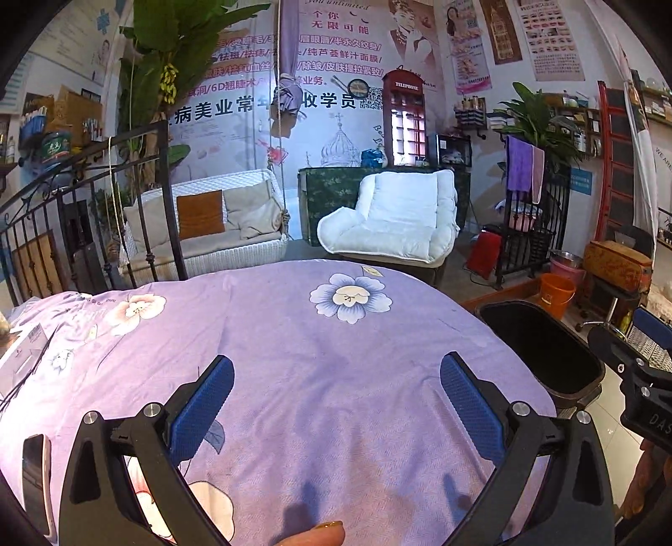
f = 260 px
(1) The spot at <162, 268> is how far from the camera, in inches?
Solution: 48.3 in
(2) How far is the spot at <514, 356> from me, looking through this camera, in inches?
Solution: 10.7 in
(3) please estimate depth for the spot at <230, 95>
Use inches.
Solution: 75.6 in
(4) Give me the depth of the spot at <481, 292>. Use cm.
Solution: 146.3 cm
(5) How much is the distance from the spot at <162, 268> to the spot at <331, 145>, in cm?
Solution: 205.6 cm
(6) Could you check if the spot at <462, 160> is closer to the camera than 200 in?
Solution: yep
